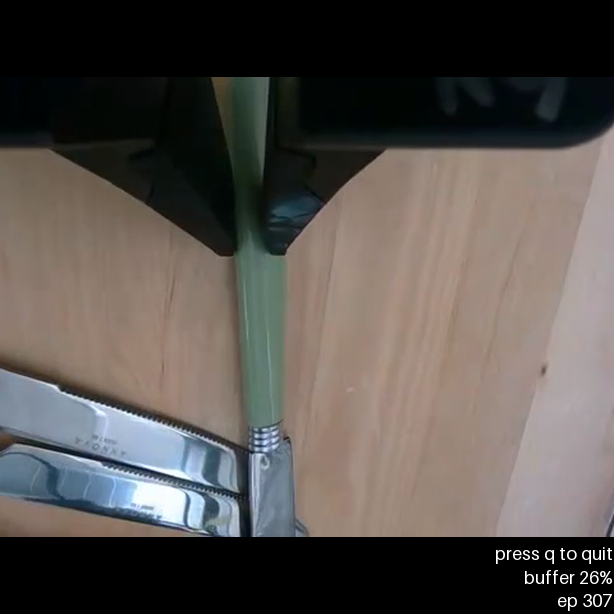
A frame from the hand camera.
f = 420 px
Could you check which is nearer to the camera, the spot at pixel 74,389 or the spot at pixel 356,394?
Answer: the spot at pixel 74,389
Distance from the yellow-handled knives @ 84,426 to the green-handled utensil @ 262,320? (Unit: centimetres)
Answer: roughly 4.5 centimetres
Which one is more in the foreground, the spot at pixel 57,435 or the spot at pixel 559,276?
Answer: the spot at pixel 57,435
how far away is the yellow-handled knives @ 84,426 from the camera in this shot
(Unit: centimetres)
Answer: roughly 8.9 centimetres
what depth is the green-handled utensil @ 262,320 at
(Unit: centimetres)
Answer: roughly 9.6 centimetres
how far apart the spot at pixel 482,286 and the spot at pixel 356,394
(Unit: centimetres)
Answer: roughly 4.9 centimetres
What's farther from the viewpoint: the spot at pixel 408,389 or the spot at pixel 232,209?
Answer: the spot at pixel 408,389
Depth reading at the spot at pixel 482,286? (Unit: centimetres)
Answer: roughly 12.3 centimetres
